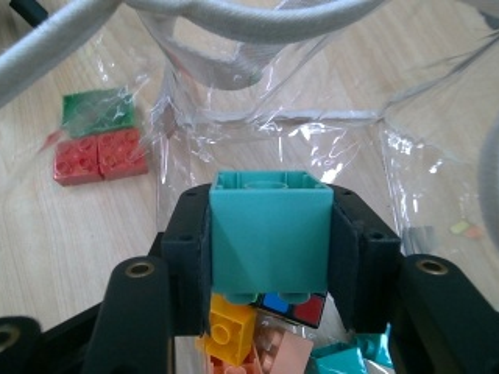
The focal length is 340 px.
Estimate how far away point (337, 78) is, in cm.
31.8
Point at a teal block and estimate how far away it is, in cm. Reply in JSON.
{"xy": [272, 206], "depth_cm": 8.9}
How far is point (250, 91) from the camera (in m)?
0.302
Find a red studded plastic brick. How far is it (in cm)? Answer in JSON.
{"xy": [122, 162], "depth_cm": 24.9}
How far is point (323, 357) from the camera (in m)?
0.218
